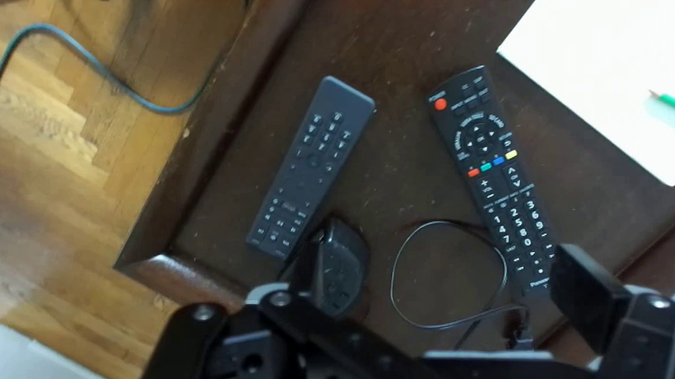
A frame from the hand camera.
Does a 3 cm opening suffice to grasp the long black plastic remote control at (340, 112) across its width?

Nope.

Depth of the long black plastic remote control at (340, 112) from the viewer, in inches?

It's 13.1 in away.

